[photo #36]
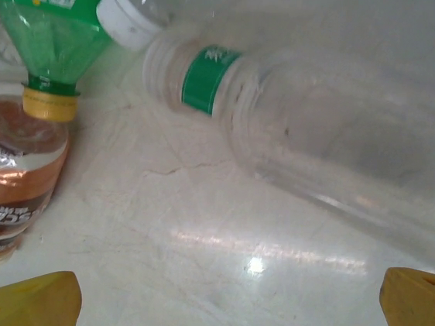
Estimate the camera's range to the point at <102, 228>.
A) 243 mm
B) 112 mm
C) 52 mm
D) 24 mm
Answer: A
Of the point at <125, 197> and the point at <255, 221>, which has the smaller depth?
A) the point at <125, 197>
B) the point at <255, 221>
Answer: B
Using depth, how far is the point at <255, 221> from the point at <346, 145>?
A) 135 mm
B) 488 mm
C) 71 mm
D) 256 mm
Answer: C
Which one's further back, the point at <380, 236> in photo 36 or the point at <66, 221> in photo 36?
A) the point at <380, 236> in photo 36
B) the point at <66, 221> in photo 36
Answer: B
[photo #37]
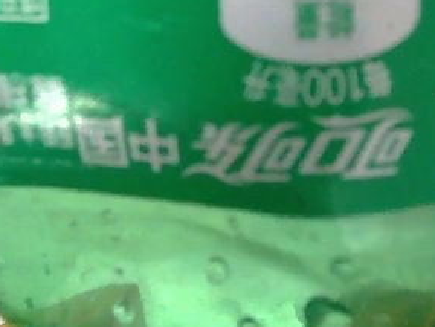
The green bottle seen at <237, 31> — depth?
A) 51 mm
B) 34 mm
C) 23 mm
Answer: A
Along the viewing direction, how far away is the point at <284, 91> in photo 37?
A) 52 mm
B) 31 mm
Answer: A
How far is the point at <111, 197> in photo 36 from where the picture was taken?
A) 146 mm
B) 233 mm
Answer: B
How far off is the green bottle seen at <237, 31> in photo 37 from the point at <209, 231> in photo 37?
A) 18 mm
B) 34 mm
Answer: A
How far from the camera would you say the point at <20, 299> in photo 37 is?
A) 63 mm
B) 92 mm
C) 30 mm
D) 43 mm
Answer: A
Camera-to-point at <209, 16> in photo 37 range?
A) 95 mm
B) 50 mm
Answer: B
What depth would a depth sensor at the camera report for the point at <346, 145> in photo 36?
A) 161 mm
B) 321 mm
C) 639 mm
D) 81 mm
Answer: A
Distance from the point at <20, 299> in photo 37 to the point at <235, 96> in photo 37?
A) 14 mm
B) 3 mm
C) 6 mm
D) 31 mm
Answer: D
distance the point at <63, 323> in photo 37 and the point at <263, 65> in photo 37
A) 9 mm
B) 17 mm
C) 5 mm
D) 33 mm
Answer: D
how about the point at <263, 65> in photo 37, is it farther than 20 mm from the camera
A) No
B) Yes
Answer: B
